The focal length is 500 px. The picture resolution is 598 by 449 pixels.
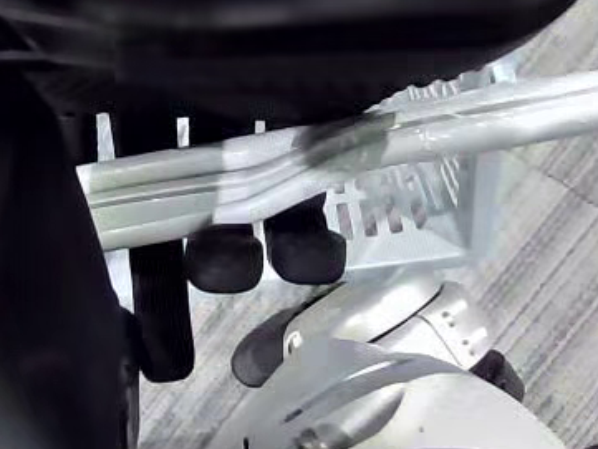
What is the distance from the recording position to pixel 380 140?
0.331ft

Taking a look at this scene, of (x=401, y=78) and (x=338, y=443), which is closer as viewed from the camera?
(x=401, y=78)

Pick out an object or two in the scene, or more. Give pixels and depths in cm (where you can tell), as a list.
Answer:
- silver-grey handle [522, 113]: 11.4 cm
- basket [421, 199]

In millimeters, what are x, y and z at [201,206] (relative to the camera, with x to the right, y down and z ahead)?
(-21, -4, 106)

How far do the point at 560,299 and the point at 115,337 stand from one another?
624mm

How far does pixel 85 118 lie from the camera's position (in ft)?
0.33

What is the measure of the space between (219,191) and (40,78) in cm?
5.1

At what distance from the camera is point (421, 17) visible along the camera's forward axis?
59 mm

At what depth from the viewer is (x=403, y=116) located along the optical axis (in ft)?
0.34

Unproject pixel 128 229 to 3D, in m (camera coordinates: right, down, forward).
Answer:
(-0.036, 0.001, 0.103)

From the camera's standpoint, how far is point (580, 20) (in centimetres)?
63.5

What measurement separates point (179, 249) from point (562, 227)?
0.59m

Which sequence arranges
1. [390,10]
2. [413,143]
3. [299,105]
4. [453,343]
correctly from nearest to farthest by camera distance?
[390,10] < [299,105] < [413,143] < [453,343]

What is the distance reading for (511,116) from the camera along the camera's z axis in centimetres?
11.4

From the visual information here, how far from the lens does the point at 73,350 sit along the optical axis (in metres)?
0.06

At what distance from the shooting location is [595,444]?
1.970 ft

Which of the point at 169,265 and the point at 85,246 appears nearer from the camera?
the point at 85,246
